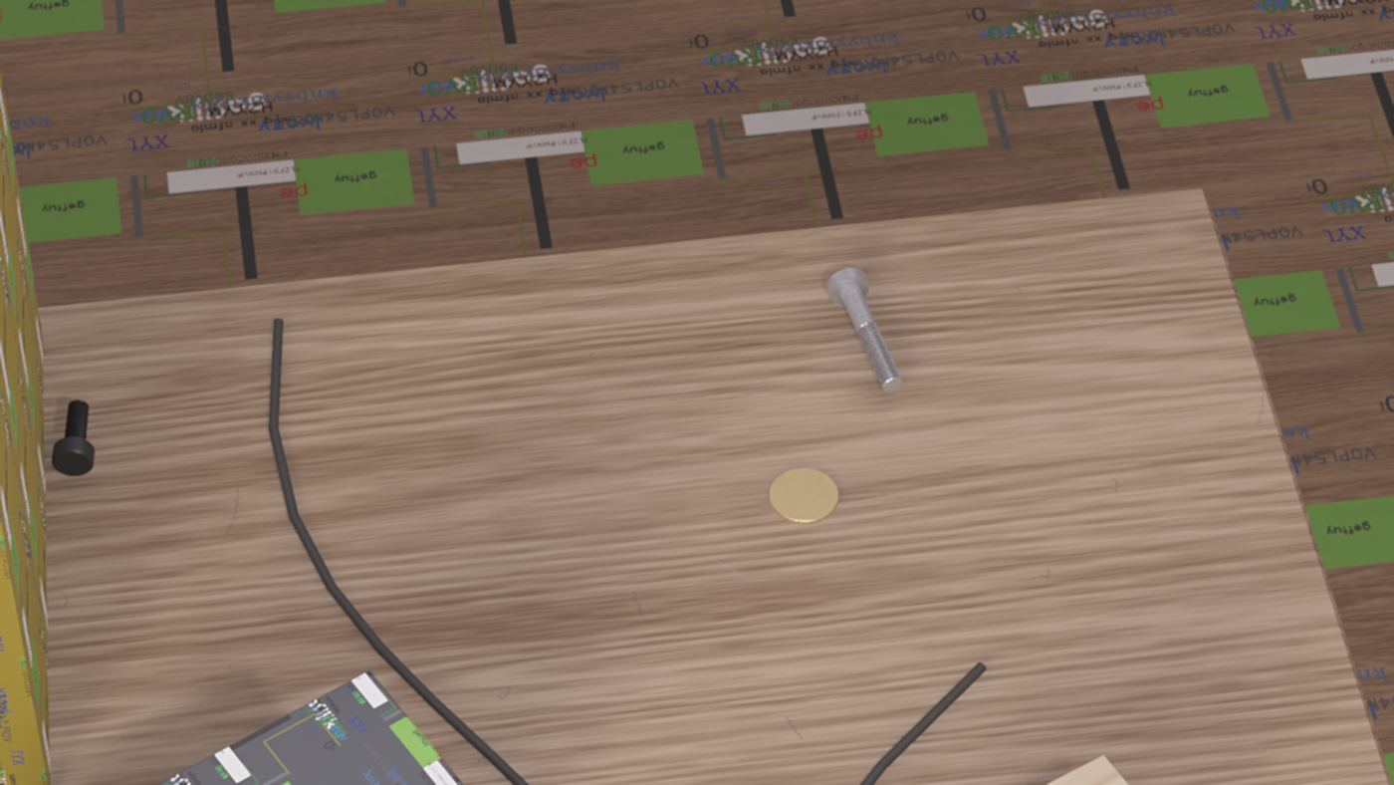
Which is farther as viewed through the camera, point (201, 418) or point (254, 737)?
point (201, 418)

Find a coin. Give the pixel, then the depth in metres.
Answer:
(804, 496), 1.545 metres

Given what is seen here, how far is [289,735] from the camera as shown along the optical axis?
4.456 feet

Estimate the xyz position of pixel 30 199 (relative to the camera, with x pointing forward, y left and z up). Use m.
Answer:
(2.689, 0.418, 0.121)

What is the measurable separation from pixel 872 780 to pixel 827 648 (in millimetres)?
61

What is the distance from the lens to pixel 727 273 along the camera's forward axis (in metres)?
1.620

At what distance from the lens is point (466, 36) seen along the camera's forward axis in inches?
109.79

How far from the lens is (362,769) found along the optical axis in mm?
1350

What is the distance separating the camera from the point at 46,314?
1.603 m

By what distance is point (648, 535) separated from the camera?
1536 mm

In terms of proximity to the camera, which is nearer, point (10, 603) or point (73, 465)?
point (10, 603)

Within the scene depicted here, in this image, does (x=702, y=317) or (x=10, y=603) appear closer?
(x=10, y=603)

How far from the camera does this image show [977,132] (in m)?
2.735

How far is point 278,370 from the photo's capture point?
5.187ft

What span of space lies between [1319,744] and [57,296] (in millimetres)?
1320

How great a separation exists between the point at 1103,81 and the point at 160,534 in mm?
1338

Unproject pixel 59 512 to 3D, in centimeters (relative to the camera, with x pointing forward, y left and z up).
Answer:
(154.0, 22.9, -4.3)

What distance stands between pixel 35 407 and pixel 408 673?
0.169 metres
